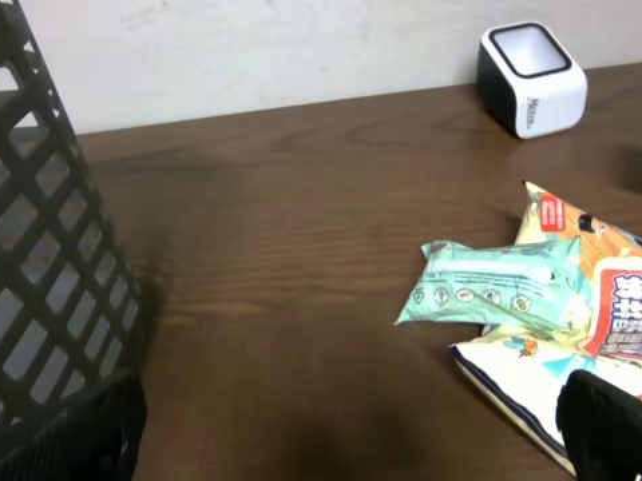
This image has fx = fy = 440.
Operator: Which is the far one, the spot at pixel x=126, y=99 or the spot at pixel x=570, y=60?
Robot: The spot at pixel x=126, y=99
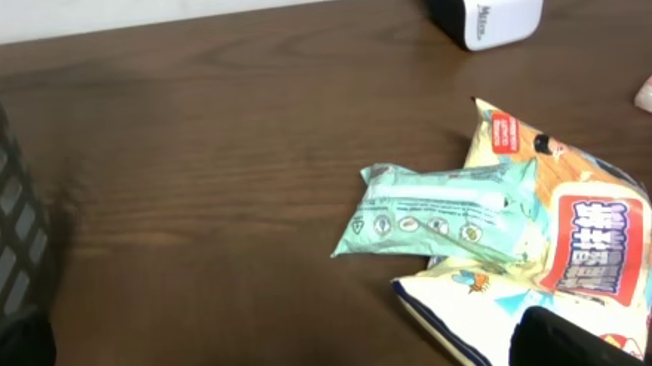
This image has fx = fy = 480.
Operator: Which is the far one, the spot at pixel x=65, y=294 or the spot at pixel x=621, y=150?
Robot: The spot at pixel x=621, y=150
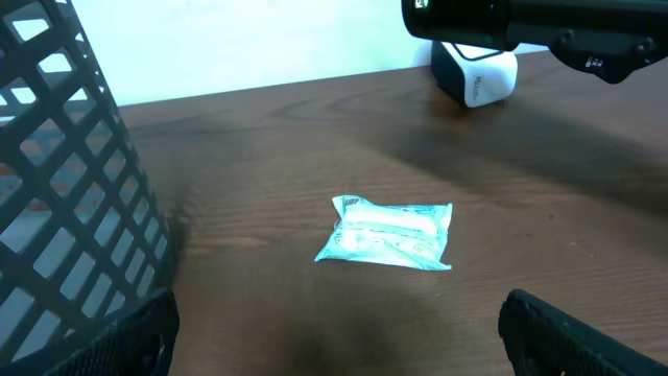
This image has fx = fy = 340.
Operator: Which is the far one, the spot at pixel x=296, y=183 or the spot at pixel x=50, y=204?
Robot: The spot at pixel x=296, y=183
